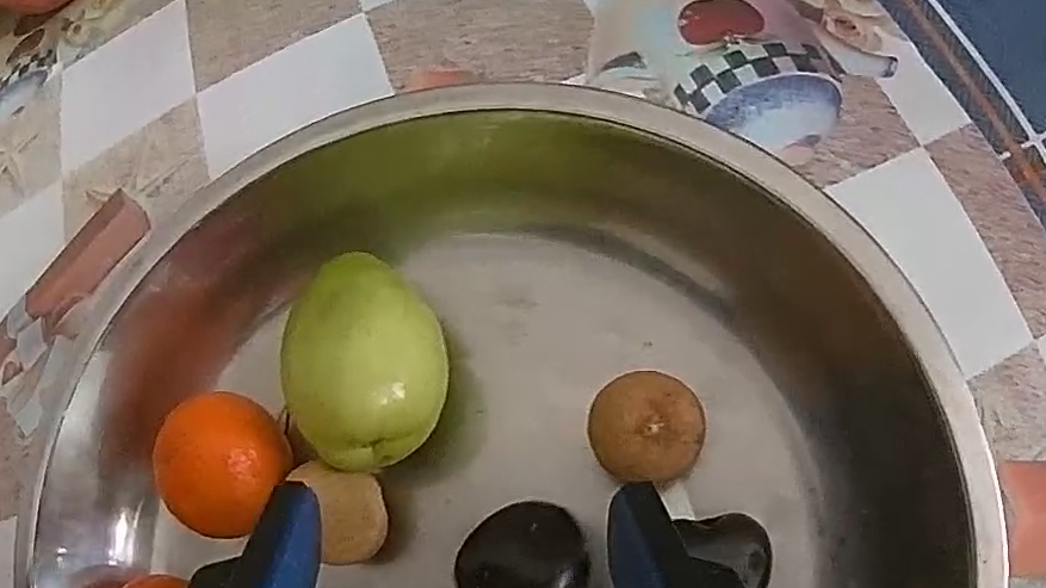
Question: Let's figure out how wide the green pear at 365,351 is. Report lengths in millimetres.
Answer: My estimate is 40 mm.

Question: From where this photo was taken, how far away is the small brown fruit at 643,421? Report lengths in millimetres.
Answer: It's 145 mm away.

